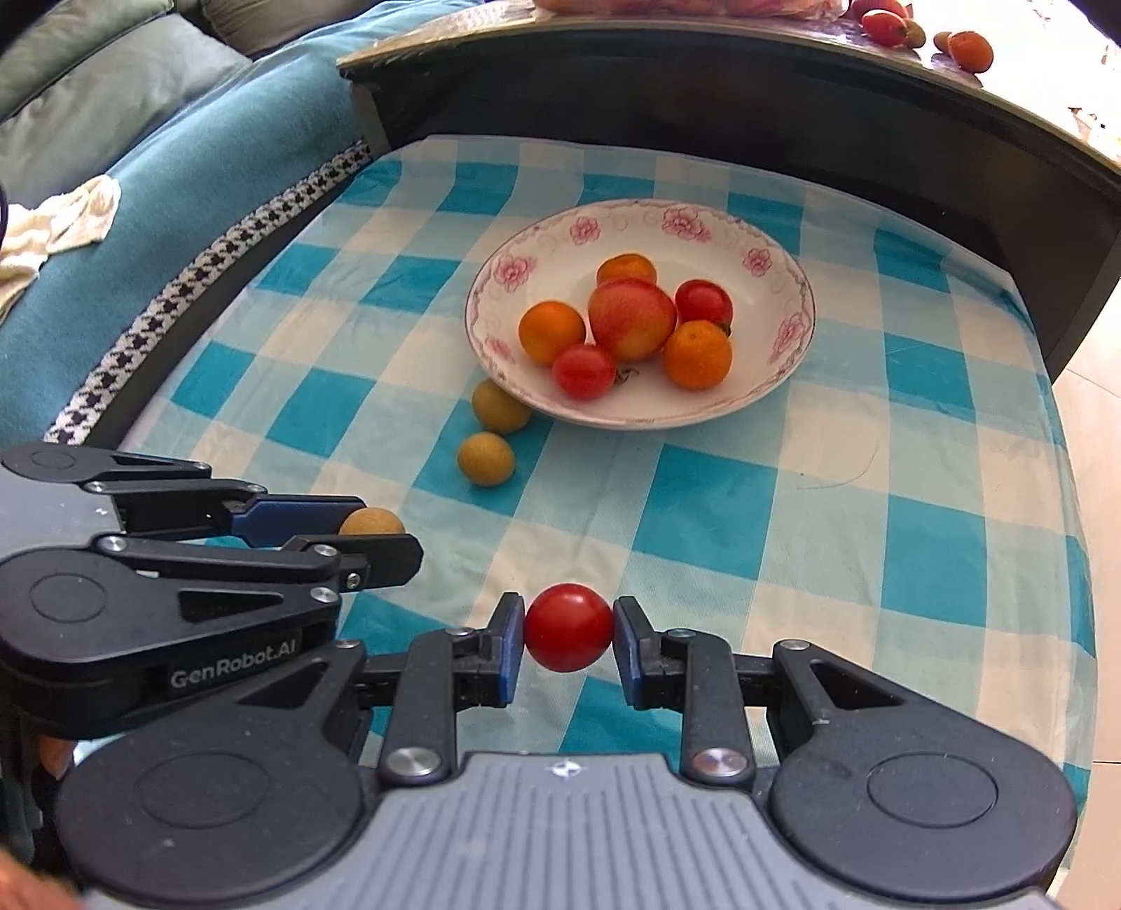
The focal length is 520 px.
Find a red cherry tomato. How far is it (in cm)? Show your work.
Location: (569, 624)
Opposite edges: (535, 659), (599, 596)
Size in pixels = √((599 − 535)² + (659 − 596)²) = 90 px
Actual size ≈ 2.5 cm
Distance = focal length × actual size ÷ size in pixels = 520 × 2.5 ÷ 90 = 14.4 cm
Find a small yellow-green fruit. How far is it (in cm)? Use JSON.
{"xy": [363, 519], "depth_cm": 17.3}
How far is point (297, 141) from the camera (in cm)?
34.1
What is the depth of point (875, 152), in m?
0.251
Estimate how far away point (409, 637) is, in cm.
21.3
